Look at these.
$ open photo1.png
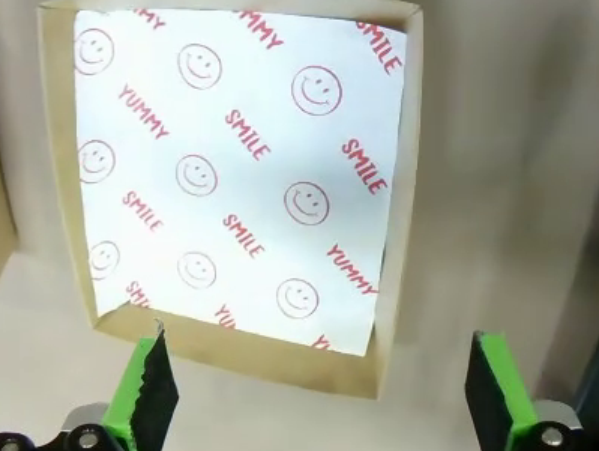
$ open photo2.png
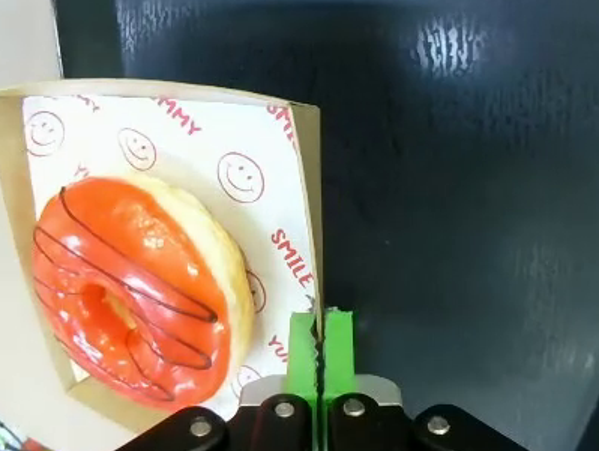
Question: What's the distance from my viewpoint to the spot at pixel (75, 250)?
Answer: approximately 160 millimetres

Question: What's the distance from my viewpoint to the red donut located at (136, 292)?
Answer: approximately 153 millimetres

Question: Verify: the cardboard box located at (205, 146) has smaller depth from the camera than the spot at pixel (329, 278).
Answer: yes

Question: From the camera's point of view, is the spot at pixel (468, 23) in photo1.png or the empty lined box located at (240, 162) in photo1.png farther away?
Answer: the empty lined box located at (240, 162) in photo1.png

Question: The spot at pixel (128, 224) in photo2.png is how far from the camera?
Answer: approximately 151 millimetres

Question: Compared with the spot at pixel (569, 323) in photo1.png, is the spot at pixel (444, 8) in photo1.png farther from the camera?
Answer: no

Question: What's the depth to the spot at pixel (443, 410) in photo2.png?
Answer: approximately 102 millimetres

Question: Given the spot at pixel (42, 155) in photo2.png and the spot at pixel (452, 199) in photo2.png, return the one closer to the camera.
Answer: the spot at pixel (42, 155) in photo2.png

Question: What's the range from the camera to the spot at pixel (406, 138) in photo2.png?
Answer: approximately 218 millimetres

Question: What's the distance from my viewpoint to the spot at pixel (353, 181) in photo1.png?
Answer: approximately 193 millimetres

